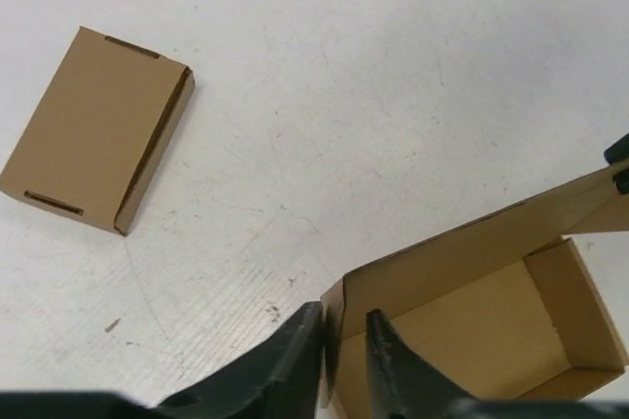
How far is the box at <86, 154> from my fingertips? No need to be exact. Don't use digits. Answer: Two hundred fifty-seven millimetres.
